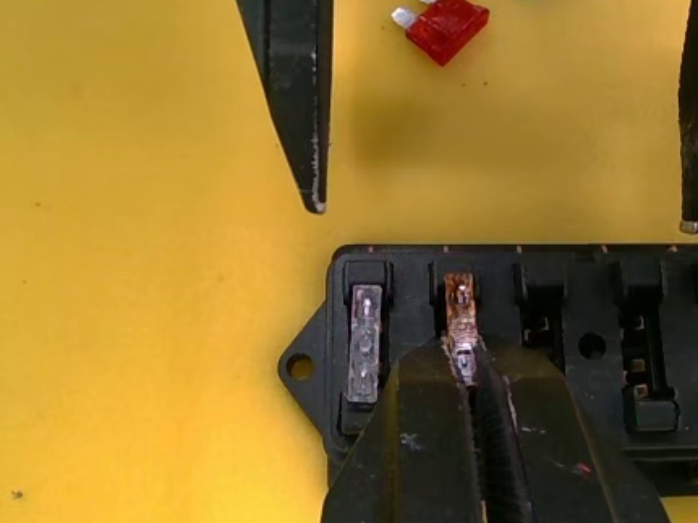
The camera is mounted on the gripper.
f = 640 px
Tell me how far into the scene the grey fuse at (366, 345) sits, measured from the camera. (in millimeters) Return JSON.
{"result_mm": 114}

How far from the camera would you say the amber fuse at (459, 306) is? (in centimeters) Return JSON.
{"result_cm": 11.4}

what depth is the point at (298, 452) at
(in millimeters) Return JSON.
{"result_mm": 121}

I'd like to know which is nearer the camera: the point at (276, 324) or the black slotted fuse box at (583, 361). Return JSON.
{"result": "black slotted fuse box at (583, 361)"}

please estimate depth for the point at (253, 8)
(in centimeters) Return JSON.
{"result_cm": 10.2}

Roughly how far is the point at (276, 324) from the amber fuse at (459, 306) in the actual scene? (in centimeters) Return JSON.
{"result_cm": 3.9}

